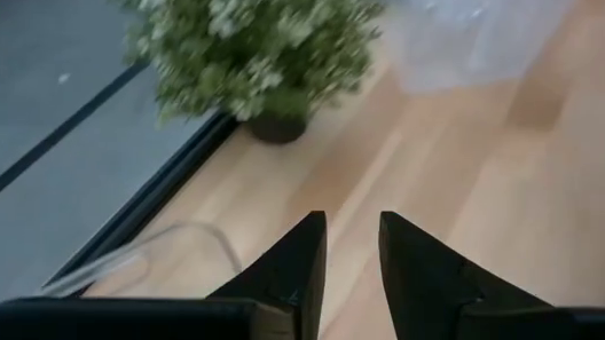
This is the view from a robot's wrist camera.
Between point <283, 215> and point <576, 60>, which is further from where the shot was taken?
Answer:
Point <576, 60>
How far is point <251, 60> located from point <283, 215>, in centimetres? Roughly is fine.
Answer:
15 centimeters
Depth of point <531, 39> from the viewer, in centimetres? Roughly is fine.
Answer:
36 centimeters
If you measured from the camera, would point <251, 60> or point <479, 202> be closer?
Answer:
Point <251, 60>
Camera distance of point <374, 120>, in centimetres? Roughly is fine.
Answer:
39 centimeters
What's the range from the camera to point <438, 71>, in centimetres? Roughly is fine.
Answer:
38 centimeters
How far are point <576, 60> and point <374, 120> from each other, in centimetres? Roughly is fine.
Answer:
26 centimeters
